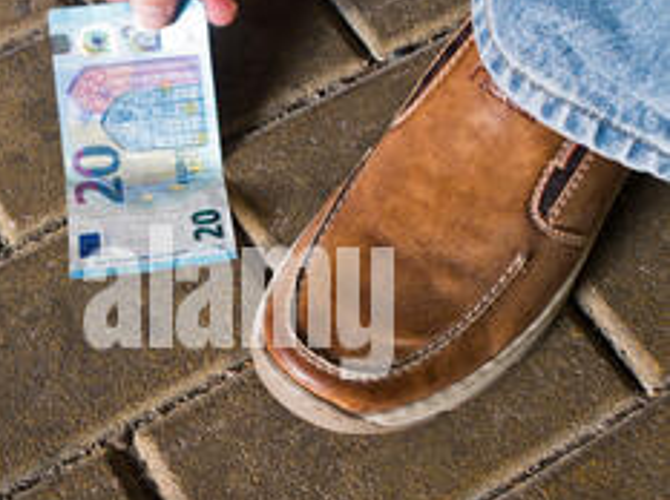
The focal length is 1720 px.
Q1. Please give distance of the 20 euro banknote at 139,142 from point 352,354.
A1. 0.150 metres.

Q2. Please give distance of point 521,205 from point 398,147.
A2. 0.056 metres.

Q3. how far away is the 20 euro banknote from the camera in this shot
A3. 0.760 metres.

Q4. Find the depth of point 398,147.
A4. 0.708 metres.

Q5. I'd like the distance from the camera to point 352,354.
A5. 0.682 metres.

